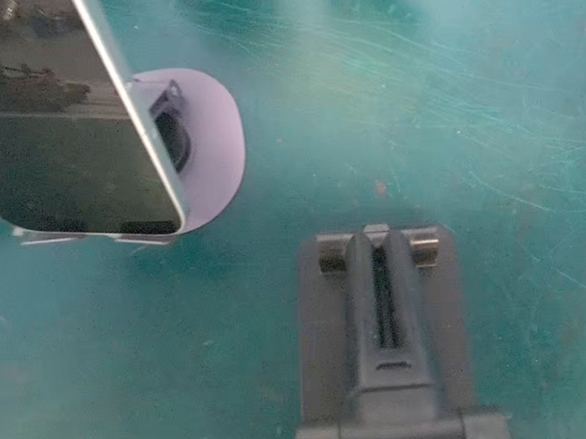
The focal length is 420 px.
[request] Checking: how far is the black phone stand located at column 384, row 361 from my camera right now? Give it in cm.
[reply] About 11.0 cm
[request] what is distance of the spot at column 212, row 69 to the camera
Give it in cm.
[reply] About 23.2 cm
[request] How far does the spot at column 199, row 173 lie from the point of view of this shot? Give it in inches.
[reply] About 8.4 in
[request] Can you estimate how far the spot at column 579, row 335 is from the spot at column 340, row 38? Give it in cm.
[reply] About 17.7 cm
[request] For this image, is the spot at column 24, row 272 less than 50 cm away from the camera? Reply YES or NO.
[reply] YES
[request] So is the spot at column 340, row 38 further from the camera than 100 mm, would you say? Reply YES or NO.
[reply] YES
